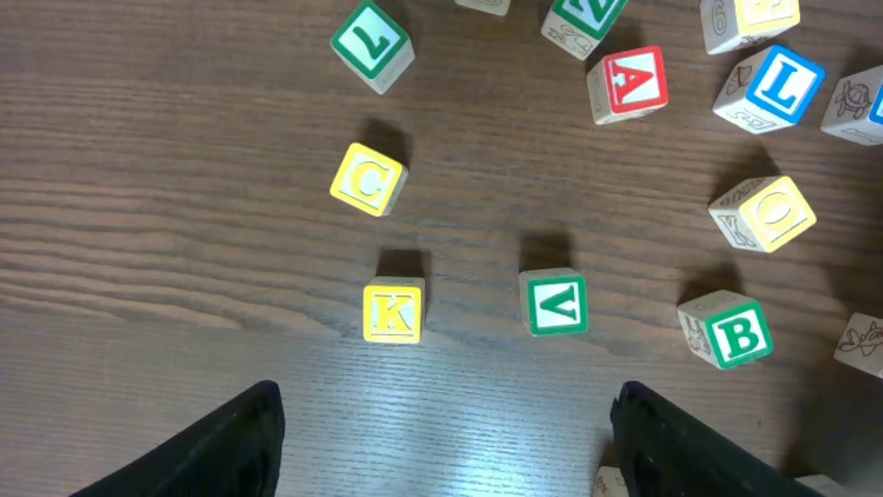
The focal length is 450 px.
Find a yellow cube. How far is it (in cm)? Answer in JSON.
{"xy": [369, 180], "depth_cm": 22.9}
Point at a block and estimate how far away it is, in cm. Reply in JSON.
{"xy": [774, 82], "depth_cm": 22.0}
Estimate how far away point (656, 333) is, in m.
0.263
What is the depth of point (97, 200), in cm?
26.6
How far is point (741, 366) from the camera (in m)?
0.264
